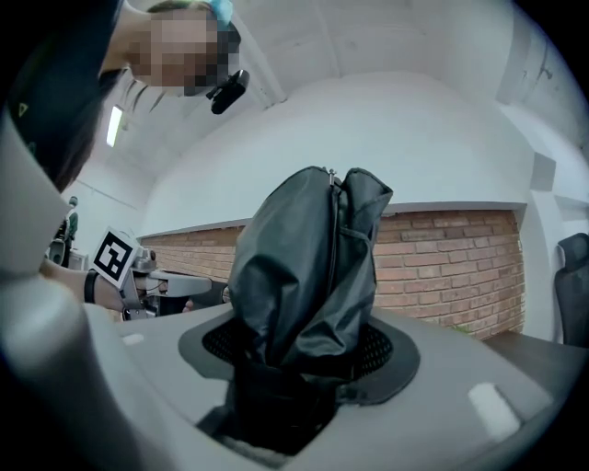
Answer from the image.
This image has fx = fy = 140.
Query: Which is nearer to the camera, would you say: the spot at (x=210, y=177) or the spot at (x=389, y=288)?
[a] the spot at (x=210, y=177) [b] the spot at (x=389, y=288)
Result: [b] the spot at (x=389, y=288)
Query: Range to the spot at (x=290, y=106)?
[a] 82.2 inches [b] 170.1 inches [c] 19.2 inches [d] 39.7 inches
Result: [d] 39.7 inches
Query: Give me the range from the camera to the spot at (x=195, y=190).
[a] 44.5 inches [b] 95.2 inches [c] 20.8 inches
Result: [a] 44.5 inches
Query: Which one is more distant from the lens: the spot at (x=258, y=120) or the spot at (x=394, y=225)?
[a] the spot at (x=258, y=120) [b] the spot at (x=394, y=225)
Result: [a] the spot at (x=258, y=120)
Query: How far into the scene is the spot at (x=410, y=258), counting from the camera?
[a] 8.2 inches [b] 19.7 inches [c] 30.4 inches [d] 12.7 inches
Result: [b] 19.7 inches
